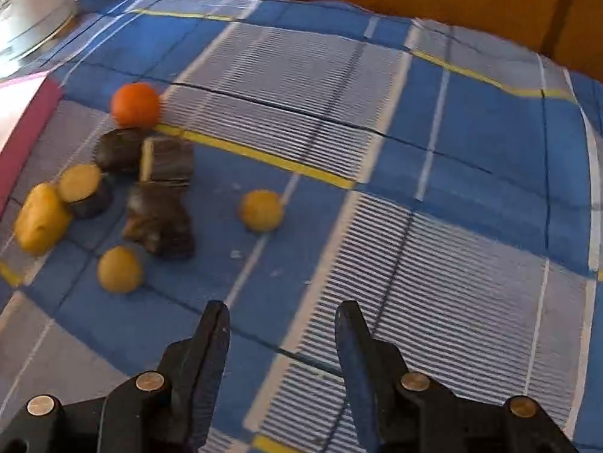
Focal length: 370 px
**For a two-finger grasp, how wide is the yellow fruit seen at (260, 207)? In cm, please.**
For the yellow fruit seen at (260, 207), the width is 2.5 centimetres.

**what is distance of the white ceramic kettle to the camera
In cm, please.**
The white ceramic kettle sits 29.8 centimetres from the camera.

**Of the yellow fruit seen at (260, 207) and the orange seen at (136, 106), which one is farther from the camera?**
In terms of distance to the camera, between the orange seen at (136, 106) and the yellow fruit seen at (260, 207) the larger belongs to the orange.

